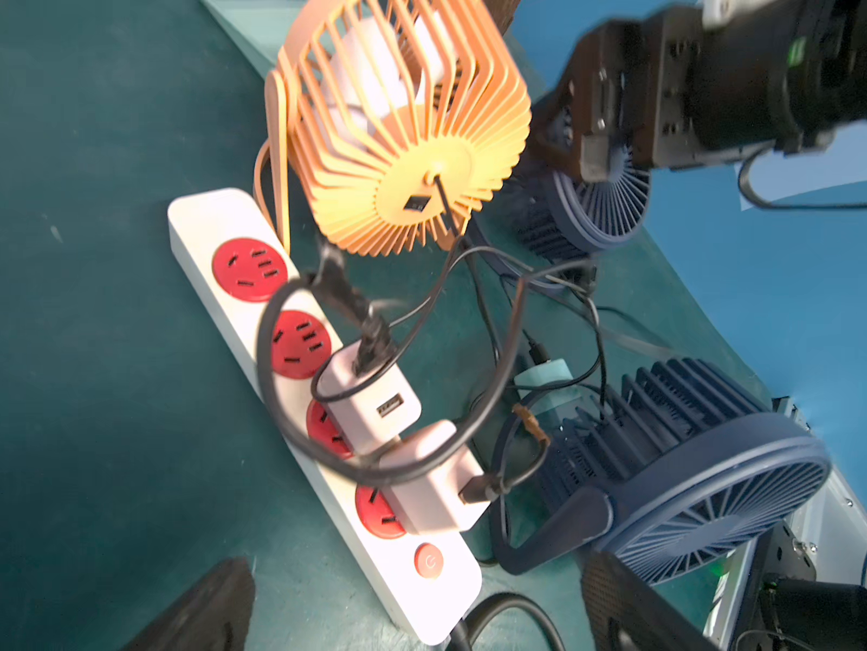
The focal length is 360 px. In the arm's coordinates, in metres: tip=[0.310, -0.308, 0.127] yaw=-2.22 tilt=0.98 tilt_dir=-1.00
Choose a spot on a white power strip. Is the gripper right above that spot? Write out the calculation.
White power strip: pixel (213, 218)
Where the gripper would land: (321, 529)
Gap right in the picture ≈ -0.077 m
Gap up in the picture ≈ 0.134 m
Picture right, in the arm's axes = (cos(yaw), sin(yaw)) = (cos(-2.22), sin(-2.22)) = (-0.605, -0.797)
Picture up, in the arm's axes = (-sin(yaw), cos(yaw)) = (0.797, -0.605)
Move = gap right × picture right + gap up × picture up = -0.077 × (-0.605, -0.797) + 0.134 × (0.797, -0.605) = (0.153, -0.020) m
Target = tip + move = (0.310, -0.308) + (0.153, -0.020) = (0.463, -0.328) m
Distance to move = √(0.153² + (-0.020)²) = 0.154 m
Lined up (within 0.02 m)? 0.154 ≥ 0.02, so no
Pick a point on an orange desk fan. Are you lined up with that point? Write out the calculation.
Orange desk fan: pixel (398, 100)
Where the gripper would land: (321, 529)
Gap right in the picture ≈ -0.010 m, ignoring height (the point only appears right of the landing spot because of the viewpoint)
Gap up in the picture ≈ 0.156 m
Picture right, in the arm's axes = (cos(yaw), sin(yaw)) = (cos(-2.22), sin(-2.22)) = (-0.605, -0.797)
Picture up, in the arm's axes = (-sin(yaw), cos(yaw)) = (0.797, -0.605)
Move = gap right × picture right + gap up × picture up = -0.010 × (-0.605, -0.797) + 0.156 × (0.797, -0.605) = (0.130, -0.086) m
Target = tip + move = (0.310, -0.308) + (0.130, -0.086) = (0.440, -0.394) m
Distance to move = √(0.130² + (-0.086)²) = 0.156 m
Lined up (within 0.02 m)? 0.156 ≥ 0.02, so no
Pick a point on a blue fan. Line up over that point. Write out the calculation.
Blue fan: pixel (675, 468)
Where the gripper would land: (321, 529)
Gap right in the picture ≈ 0.129 m
Gap up in the picture ≈ 0.024 m
Picture right, in the arm's axes = (cos(yaw), sin(yaw)) = (cos(-2.22), sin(-2.22)) = (-0.605, -0.797)
Picture up, in the arm's axes = (-sin(yaw), cos(yaw)) = (0.797, -0.605)
Move = gap right × picture right + gap up × picture up = 0.129 × (-0.605, -0.797) + 0.024 × (0.797, -0.605) = (-0.059, -0.117) m
Target = tip + move = (0.310, -0.308) + (-0.059, -0.117) = (0.251, -0.425) m
Distance to move = √((-0.059)² + (-0.117)²) = 0.131 m
Lined up before the move (within 0.02 m)? 0.131 ≥ 0.02, so no
